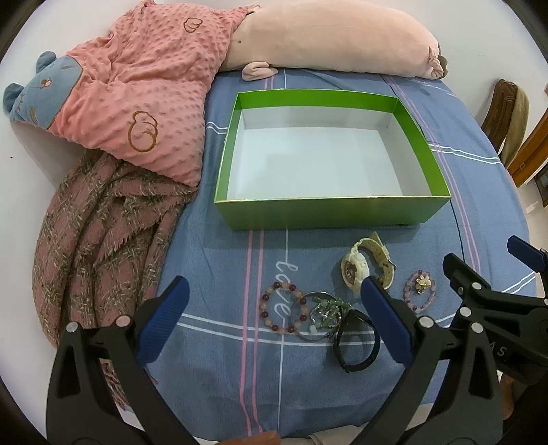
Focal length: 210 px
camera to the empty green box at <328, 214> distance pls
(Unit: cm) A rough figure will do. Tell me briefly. The distance from the camera to the empty green box at <328, 214> is 22 cm.
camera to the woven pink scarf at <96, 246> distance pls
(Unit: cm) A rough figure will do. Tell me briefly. The distance from the camera to the woven pink scarf at <96, 246> is 19 cm.
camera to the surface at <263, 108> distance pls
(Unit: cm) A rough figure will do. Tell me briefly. The distance from the camera to the surface at <263, 108> is 31 cm.
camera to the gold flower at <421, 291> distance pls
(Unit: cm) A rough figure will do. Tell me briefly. The distance from the camera to the gold flower at <421, 291> is 21 cm.
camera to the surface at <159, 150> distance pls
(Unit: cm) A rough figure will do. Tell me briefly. The distance from the camera to the surface at <159, 150> is 23 cm.
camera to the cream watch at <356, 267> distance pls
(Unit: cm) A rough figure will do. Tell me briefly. The distance from the camera to the cream watch at <356, 267> is 20 cm.
